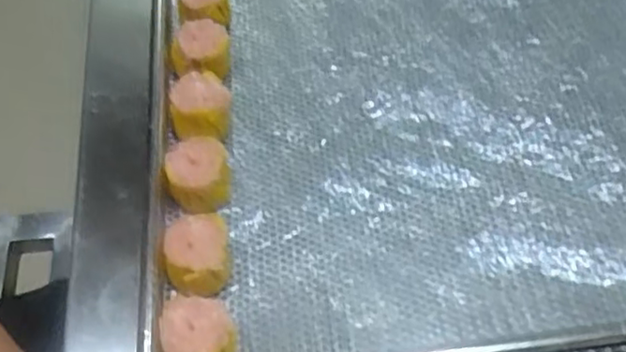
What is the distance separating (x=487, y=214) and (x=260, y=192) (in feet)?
0.447

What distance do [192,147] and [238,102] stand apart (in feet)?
0.229

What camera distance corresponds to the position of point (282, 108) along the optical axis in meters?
0.431

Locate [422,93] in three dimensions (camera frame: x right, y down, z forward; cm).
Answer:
(7.3, -5.5, 43.0)

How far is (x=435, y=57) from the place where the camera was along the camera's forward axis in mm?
442

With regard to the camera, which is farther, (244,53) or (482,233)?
(244,53)

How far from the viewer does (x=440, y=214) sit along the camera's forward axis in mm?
382

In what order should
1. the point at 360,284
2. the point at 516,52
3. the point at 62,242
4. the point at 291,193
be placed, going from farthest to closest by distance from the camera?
the point at 62,242 > the point at 516,52 > the point at 291,193 > the point at 360,284

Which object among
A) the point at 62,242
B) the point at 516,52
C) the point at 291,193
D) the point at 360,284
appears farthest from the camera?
the point at 62,242

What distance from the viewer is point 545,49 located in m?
0.442

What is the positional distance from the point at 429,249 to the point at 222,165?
0.129m

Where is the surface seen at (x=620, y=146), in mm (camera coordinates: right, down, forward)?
(189, -18, 396)

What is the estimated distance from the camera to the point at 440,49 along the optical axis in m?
0.444

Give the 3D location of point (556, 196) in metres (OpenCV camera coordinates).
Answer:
(0.144, 0.012, 0.382)

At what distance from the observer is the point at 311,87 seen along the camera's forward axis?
1.440ft

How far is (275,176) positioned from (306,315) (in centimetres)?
9.5

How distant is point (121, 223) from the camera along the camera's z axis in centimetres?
39.0

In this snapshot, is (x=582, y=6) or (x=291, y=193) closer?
(x=291, y=193)

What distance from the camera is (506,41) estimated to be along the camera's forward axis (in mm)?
446

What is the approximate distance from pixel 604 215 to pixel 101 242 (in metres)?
0.295

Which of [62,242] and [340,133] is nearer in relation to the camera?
[340,133]

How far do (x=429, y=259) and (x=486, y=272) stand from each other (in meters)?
0.032

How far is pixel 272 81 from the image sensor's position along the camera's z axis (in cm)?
44.4
